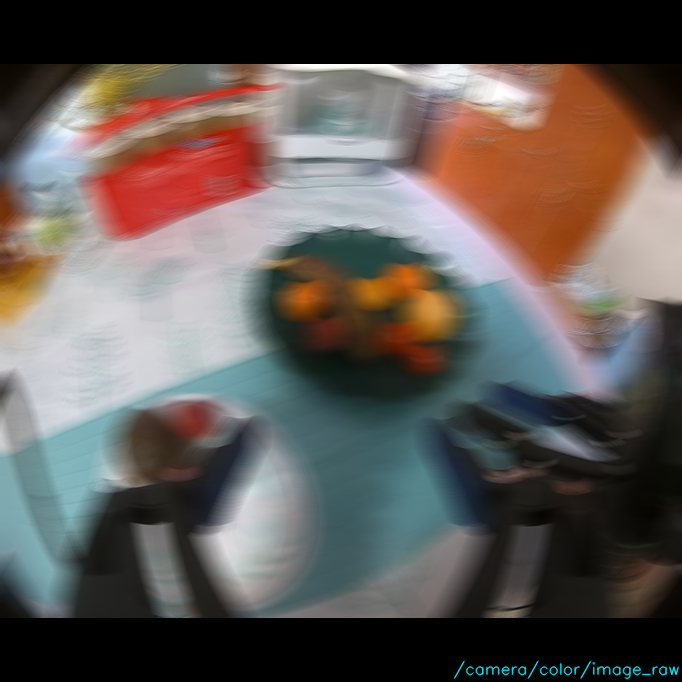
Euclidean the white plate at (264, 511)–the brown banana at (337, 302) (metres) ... 0.194
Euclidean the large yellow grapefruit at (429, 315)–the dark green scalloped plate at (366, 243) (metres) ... 0.146
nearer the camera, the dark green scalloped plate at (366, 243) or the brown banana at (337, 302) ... brown banana
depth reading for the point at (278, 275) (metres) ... 0.268
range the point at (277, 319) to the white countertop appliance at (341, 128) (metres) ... 0.380
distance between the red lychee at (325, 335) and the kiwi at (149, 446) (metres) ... 0.170
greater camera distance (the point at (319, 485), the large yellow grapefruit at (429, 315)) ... large yellow grapefruit at (429, 315)
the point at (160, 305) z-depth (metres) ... 0.257
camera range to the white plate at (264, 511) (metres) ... 0.174
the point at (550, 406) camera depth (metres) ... 0.126
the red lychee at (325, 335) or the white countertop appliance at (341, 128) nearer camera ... red lychee
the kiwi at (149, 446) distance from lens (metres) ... 0.137
